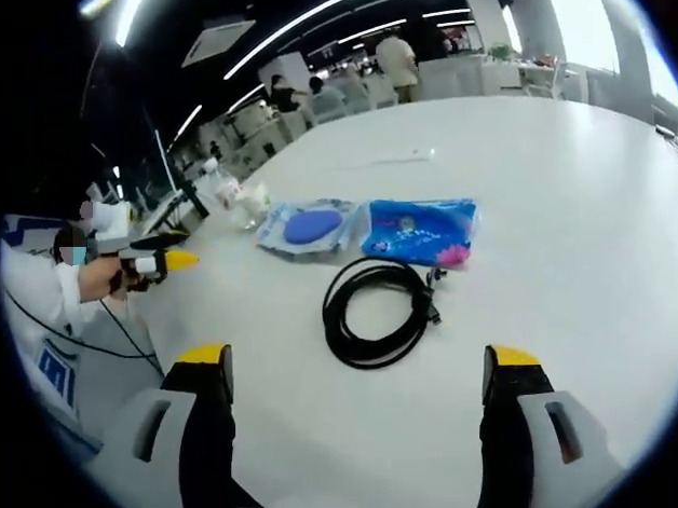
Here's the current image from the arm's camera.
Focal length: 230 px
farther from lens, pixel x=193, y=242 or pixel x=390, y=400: pixel x=193, y=242
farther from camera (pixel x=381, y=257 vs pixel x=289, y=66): pixel x=289, y=66
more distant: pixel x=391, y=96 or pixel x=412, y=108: pixel x=391, y=96
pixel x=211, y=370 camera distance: 7.7 cm
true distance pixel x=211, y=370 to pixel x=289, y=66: 528.9 cm
